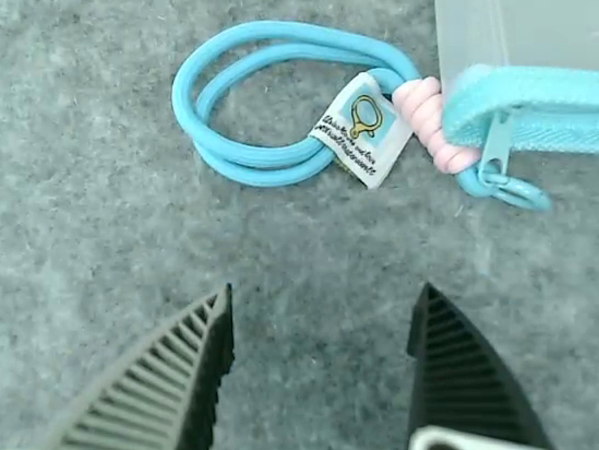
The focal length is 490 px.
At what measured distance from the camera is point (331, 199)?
166 mm

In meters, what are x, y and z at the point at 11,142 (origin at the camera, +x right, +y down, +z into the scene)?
(-0.103, -0.029, 0.175)

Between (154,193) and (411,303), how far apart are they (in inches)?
3.66

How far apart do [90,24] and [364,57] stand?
10.7cm

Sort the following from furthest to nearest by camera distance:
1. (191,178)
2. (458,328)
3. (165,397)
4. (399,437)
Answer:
1. (191,178)
2. (399,437)
3. (458,328)
4. (165,397)

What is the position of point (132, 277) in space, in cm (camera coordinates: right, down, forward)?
(-5.4, 1.7, 15.9)

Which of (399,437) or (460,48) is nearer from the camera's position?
(399,437)

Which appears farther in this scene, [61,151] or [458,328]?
[61,151]

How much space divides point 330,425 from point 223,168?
0.086m

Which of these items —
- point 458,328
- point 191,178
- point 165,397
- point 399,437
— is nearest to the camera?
point 165,397

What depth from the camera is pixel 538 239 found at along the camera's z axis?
6.28 inches

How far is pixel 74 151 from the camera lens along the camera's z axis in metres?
0.174

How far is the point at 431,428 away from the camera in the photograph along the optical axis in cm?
8.1

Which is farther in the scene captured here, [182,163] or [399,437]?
[182,163]

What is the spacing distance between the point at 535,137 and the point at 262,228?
0.294ft

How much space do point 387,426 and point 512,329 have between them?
0.048m

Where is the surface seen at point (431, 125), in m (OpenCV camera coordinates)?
(0.042, -0.032, 0.160)

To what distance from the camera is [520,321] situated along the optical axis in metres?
0.151

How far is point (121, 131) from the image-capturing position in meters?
0.176

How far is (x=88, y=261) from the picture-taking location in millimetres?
161

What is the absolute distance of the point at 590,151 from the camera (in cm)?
15.8

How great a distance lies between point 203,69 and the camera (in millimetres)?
173

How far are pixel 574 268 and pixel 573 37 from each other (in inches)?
3.37
